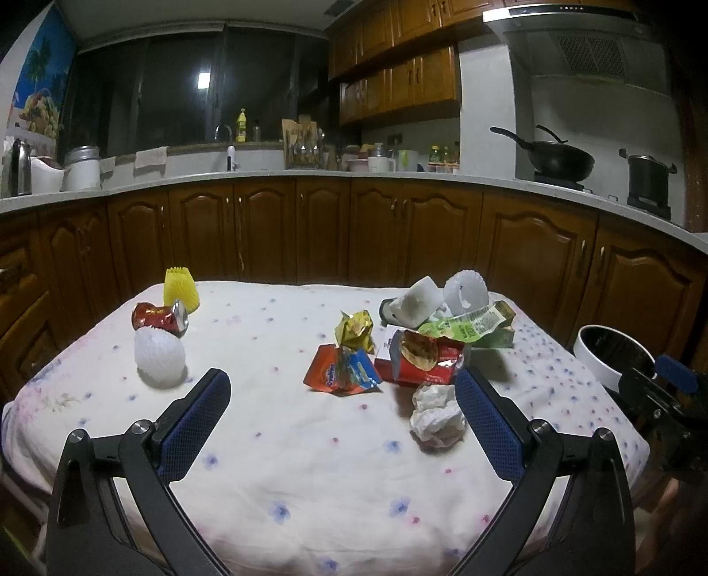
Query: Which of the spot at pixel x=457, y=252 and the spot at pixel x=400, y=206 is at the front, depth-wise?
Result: The spot at pixel x=457, y=252
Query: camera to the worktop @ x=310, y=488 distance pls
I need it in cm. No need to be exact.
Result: 18 centimeters
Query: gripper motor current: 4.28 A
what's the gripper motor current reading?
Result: 4.28 A
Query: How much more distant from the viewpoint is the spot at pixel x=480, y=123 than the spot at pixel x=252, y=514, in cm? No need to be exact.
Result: 92 centimeters
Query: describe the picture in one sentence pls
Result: A two-jawed gripper faces a table with a floral white cloth, scattered with crumpled wrappers, a crushed can and other rubbish, in a kitchen with wooden cabinets.
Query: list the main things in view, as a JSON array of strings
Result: ["crushed red can", "yellow object", "white foam net", "gold wrapper", "orange and blue wrapper", "red box", "green wrapper", "crumpled white paper", "floral tablecloth", "black wok", "black pot", "range hood", "wooden cabinets", "white bin", "gripper jaws"]
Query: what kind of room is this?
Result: It's a kitchen with wooden cabinets and a counter running along the walls.
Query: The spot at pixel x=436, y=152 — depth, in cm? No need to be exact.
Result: 156 centimeters
